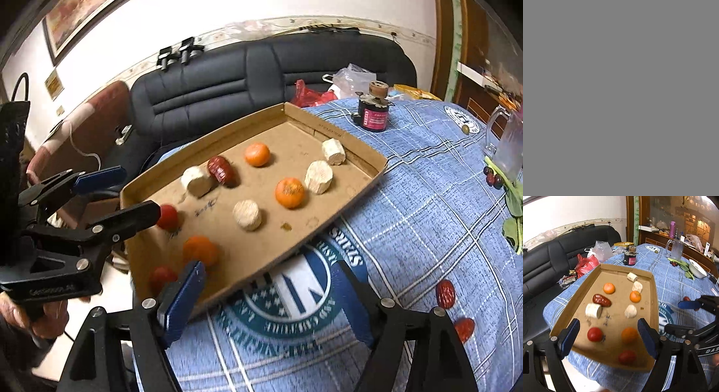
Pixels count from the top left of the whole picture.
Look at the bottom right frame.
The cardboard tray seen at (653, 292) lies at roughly 27 centimeters from the camera.
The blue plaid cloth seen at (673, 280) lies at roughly 36 centimeters from the camera.
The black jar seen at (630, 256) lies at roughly 39 centimeters from the camera.
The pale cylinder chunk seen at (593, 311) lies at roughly 19 centimeters from the camera.
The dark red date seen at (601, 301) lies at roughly 22 centimeters from the camera.
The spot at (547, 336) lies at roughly 50 centimeters from the camera.
